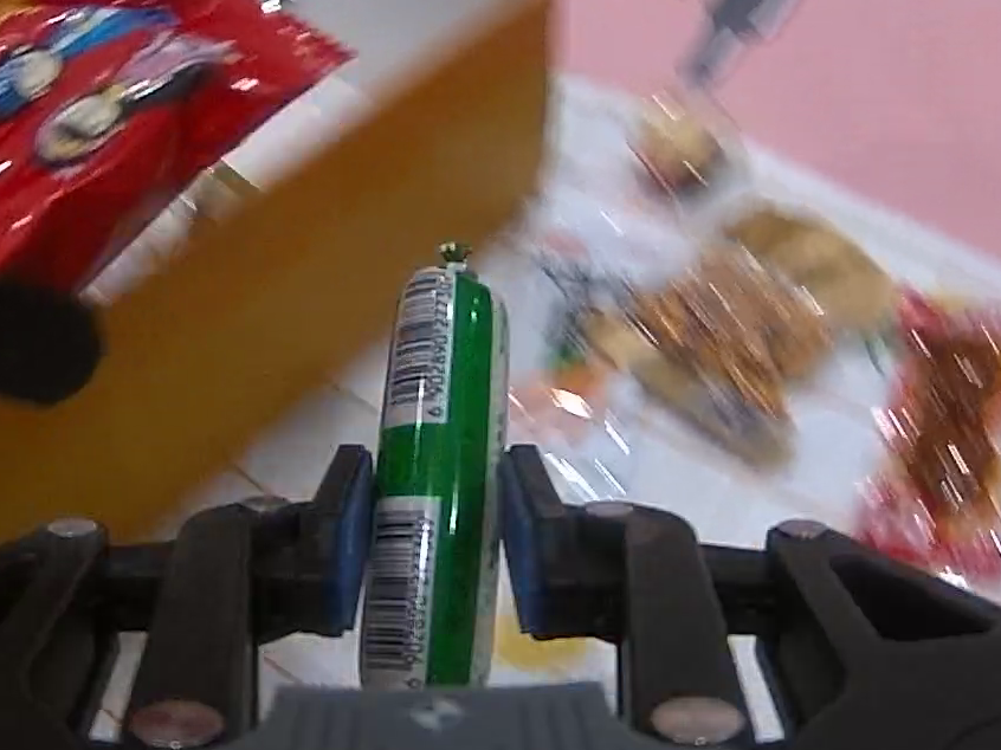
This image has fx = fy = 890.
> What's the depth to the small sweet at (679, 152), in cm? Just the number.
37.1
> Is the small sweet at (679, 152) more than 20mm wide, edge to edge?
Yes
